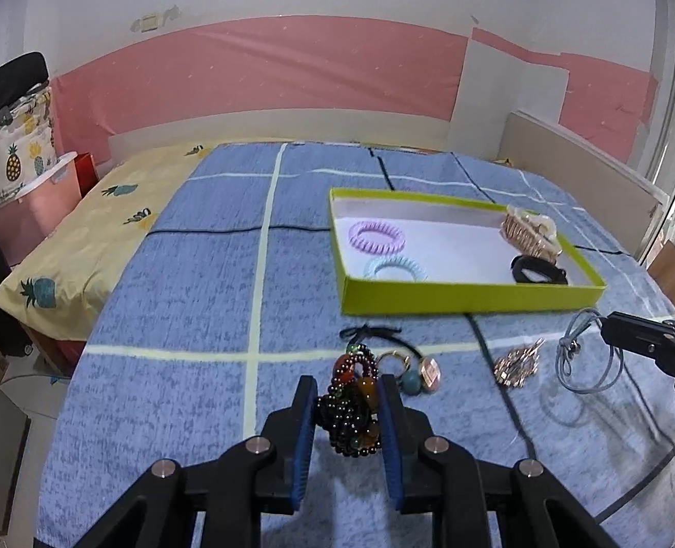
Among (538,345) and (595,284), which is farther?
(595,284)

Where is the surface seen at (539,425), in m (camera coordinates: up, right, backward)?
(-0.095, 0.131, -0.155)

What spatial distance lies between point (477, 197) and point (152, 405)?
1.558 ft

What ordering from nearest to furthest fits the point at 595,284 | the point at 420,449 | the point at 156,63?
the point at 420,449 < the point at 595,284 < the point at 156,63

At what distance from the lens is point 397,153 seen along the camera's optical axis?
20.61 inches

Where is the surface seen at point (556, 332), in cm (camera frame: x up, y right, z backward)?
(-4.7, 19.2, -22.5)

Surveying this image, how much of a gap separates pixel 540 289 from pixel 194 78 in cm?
153.7

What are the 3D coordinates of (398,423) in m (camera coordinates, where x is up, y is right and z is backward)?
(-0.042, 0.017, -0.081)

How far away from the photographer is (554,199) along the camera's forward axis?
50.9cm

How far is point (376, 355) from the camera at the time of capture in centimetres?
19.8

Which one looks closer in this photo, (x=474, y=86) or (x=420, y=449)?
(x=420, y=449)

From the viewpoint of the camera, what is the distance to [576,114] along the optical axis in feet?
2.915

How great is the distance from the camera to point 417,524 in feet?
0.368

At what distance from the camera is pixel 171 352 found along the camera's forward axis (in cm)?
18.4

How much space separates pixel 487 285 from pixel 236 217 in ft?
0.847

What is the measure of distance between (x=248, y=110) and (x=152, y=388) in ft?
4.650

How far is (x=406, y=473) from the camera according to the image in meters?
0.063

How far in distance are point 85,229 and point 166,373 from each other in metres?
0.943

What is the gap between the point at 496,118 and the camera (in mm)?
1319

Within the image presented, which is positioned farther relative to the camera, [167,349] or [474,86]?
[474,86]

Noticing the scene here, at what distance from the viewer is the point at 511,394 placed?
0.176 m

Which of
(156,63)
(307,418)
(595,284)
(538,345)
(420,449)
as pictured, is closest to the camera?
(420,449)

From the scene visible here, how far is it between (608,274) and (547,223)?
148 millimetres
